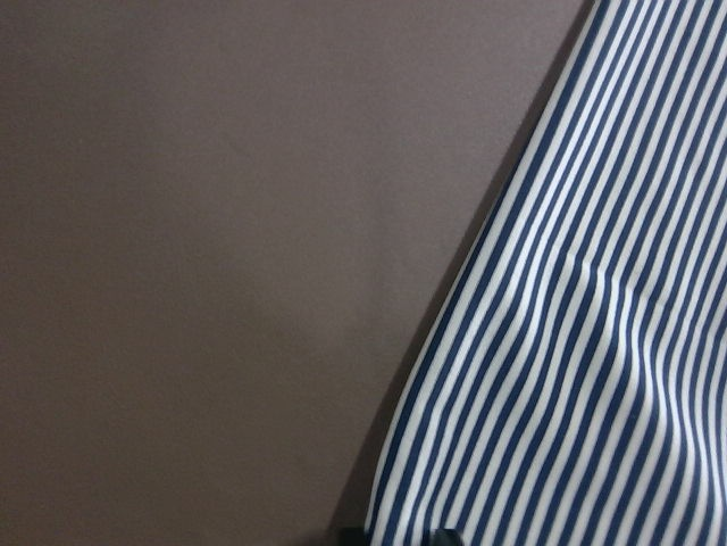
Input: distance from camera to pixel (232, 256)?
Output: 6 inches
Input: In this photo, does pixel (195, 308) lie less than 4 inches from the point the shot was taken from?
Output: No
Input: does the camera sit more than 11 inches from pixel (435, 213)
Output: No
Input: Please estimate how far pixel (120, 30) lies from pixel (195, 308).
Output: 3 inches
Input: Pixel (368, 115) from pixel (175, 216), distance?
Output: 3 inches
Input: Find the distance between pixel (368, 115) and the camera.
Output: 7 inches
